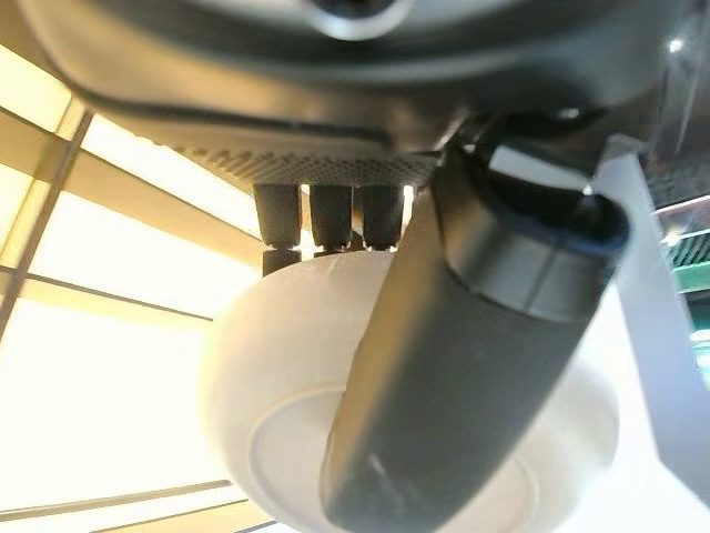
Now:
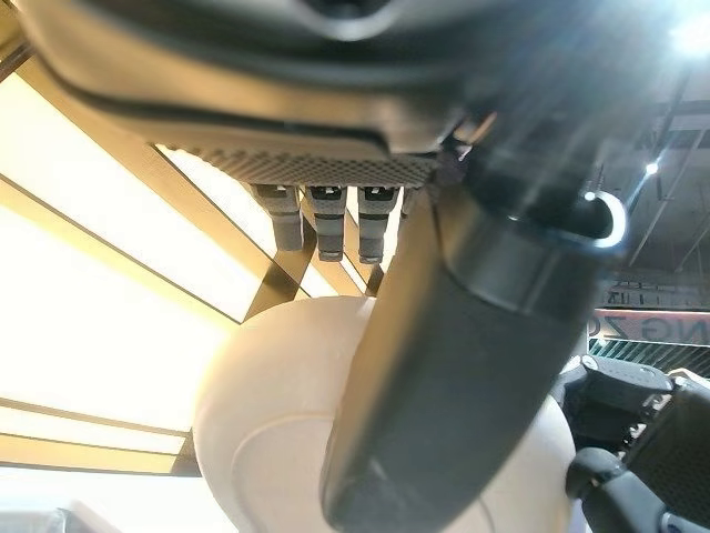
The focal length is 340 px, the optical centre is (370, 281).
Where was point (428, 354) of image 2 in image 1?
on the gripper
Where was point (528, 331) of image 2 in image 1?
on the gripper
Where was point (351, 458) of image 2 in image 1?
moved
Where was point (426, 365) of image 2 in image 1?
on the gripper
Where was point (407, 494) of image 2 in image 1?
moved
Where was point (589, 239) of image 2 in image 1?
on the gripper
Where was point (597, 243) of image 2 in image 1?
on the gripper
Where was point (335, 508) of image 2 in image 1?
moved
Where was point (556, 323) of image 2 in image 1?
on the gripper
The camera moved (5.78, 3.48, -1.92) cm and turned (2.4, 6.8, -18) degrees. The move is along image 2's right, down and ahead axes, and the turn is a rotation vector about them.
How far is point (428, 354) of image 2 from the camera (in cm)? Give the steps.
Match in image 1: it moves with the camera, so can't triangulate
Depth by eye ≈ 6.7 cm
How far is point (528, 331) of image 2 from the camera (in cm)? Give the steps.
Match in image 1: it moves with the camera, so can't triangulate
Depth by eye ≈ 6.2 cm
